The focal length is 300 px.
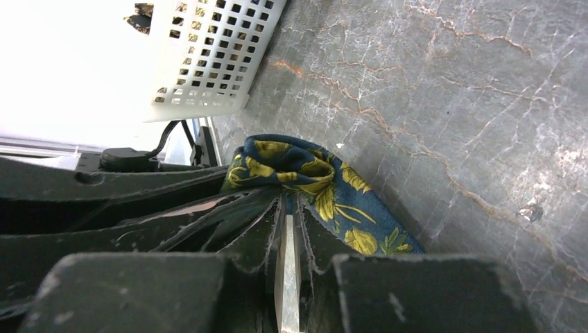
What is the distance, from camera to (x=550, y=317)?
9.6cm

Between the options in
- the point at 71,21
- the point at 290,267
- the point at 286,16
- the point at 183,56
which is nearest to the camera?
the point at 290,267

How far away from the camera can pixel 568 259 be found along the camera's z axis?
0.309 ft

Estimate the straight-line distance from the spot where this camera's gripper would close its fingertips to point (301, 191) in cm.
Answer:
0.9

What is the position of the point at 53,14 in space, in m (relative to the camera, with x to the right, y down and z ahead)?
(-0.372, -0.238, 0.464)

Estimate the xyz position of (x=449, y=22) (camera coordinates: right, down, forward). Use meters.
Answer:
(0.071, -0.066, 0.135)

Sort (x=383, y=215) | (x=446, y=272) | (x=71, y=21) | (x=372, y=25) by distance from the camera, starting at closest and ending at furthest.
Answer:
(x=446, y=272)
(x=383, y=215)
(x=372, y=25)
(x=71, y=21)

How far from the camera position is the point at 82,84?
547 mm

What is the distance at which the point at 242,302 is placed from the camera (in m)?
0.04

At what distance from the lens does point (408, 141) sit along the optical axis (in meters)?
0.15

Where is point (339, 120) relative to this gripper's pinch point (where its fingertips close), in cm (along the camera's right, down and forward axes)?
(3.2, -4.7, 4.4)

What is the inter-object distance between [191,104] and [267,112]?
0.07m

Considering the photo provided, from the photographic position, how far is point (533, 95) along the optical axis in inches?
4.16

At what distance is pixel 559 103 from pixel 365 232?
0.287 ft

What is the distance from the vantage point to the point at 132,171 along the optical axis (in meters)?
0.32

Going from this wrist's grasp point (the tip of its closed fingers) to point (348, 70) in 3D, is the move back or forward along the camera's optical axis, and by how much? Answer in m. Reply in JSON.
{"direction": "forward", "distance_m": 0.042}

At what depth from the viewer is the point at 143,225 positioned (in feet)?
0.34

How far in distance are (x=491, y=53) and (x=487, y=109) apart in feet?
0.07

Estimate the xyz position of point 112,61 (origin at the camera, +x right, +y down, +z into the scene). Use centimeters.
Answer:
(-32.6, -19.2, 53.9)

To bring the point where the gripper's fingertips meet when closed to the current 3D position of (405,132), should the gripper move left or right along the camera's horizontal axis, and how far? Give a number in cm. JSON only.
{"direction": "right", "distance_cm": 5.8}

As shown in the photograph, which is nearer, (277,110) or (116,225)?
(116,225)

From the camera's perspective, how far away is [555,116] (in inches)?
3.94

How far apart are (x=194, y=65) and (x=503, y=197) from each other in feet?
0.77

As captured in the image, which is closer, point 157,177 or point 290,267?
point 290,267

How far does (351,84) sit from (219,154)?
0.24 m

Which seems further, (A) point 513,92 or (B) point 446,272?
(A) point 513,92

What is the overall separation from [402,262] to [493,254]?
0.338 feet
